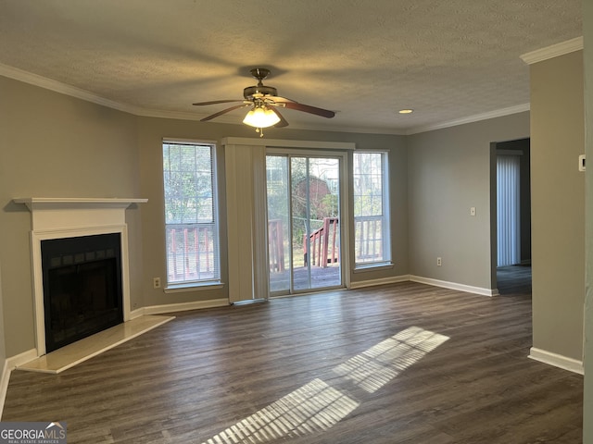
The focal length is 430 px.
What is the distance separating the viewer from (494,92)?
4535 millimetres

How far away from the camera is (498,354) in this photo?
3623 millimetres

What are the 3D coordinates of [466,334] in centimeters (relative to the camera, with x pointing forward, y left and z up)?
(420, -167, -111)

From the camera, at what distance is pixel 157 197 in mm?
5203

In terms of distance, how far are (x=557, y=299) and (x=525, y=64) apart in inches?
76.8

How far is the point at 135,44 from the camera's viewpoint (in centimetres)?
300

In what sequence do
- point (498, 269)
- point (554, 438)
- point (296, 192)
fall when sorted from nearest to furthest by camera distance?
point (554, 438), point (296, 192), point (498, 269)

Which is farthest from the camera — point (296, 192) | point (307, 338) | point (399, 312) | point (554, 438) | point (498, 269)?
point (498, 269)

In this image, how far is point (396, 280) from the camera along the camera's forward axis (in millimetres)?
6969

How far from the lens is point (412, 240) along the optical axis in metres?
7.01

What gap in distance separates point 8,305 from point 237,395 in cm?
209

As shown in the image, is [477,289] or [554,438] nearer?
[554,438]

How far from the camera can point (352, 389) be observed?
2998 mm

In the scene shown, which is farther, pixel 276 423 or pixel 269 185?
pixel 269 185

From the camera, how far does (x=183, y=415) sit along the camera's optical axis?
8.79 feet

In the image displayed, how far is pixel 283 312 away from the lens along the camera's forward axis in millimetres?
5203

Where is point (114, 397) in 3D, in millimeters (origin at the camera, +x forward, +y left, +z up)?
(2945, 1255, -1211)

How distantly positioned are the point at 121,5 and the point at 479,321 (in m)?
4.36

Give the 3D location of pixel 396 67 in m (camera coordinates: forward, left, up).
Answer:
(3.62, -0.84, 1.31)

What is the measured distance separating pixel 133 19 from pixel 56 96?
1862mm

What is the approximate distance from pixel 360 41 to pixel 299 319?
3.04 m

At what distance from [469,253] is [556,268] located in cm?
281
